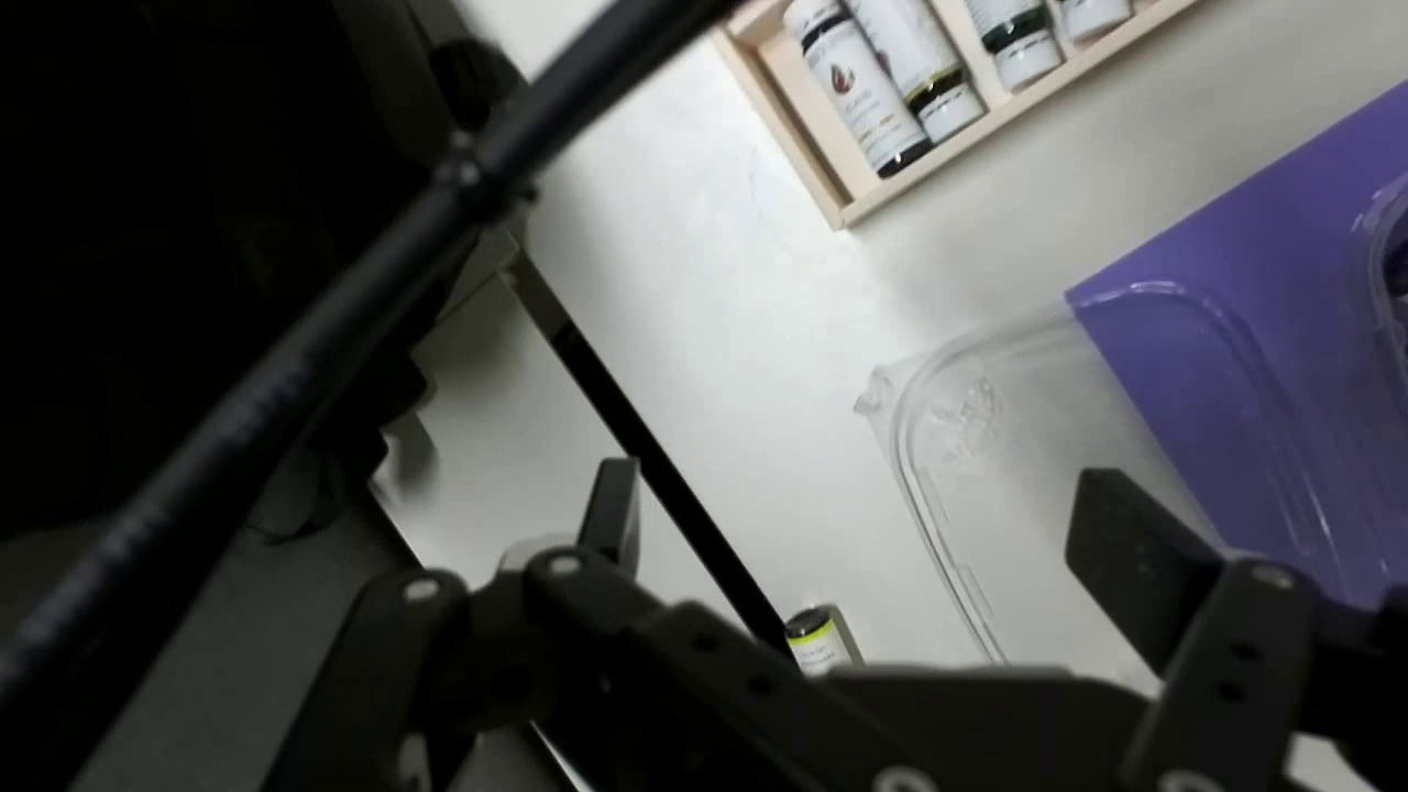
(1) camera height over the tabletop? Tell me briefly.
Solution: The camera is 35.9cm above the tabletop.
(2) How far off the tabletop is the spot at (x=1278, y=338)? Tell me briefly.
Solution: The spot at (x=1278, y=338) is 0.0cm above the tabletop.
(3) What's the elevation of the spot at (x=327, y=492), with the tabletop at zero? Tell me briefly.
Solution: The spot at (x=327, y=492) is 5.2cm above the tabletop.
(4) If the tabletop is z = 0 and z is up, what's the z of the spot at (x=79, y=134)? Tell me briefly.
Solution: Relative to the tabletop, the height of the spot at (x=79, y=134) is 15.4cm.
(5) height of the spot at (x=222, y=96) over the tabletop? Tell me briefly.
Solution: Measured up from the tabletop, the spot at (x=222, y=96) is at 10.7cm.
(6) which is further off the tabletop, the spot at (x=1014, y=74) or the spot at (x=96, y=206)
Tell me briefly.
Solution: The one that's higher is the spot at (x=96, y=206).
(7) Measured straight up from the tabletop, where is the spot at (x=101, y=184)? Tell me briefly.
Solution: Measured up from the tabletop, the spot at (x=101, y=184) is at 14.9cm.
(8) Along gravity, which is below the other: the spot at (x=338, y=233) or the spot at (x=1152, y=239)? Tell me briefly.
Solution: The one that's lower is the spot at (x=1152, y=239).
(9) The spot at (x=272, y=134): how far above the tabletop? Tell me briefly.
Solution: Relative to the tabletop, the height of the spot at (x=272, y=134) is 9.0cm.
